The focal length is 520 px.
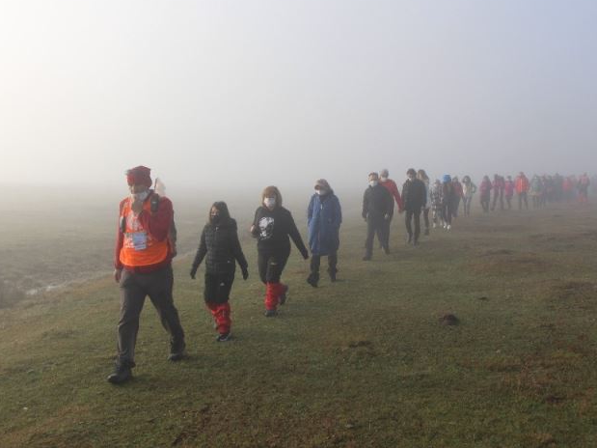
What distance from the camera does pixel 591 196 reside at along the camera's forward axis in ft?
192

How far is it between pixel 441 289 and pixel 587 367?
18.0ft

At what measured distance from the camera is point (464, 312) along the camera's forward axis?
967 centimetres

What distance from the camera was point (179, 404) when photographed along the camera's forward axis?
20.2ft

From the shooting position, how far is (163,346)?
331 inches

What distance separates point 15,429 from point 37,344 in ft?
12.1

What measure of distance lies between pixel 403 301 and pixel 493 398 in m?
5.06

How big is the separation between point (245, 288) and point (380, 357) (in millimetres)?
6383

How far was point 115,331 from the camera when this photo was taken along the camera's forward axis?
9776 mm

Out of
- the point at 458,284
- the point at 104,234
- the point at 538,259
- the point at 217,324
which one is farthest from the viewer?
the point at 104,234

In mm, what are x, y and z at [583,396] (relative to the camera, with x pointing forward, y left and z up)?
(5687, -3151, -1907)

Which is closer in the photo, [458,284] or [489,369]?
[489,369]

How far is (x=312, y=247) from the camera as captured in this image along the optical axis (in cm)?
1211

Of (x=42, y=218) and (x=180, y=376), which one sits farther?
(x=42, y=218)

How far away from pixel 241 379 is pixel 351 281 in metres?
6.72

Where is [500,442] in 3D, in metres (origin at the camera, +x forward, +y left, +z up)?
(4.90, -1.91, -2.07)

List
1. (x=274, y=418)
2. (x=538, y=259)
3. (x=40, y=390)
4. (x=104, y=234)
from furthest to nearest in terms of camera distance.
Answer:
(x=104, y=234), (x=538, y=259), (x=40, y=390), (x=274, y=418)

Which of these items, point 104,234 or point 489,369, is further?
point 104,234

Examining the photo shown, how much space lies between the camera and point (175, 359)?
7584mm

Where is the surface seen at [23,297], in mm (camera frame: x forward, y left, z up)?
(16570, 8496, -2282)

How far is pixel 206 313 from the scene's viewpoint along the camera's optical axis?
417 inches

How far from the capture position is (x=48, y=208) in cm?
5977

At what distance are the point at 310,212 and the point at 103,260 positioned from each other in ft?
50.5
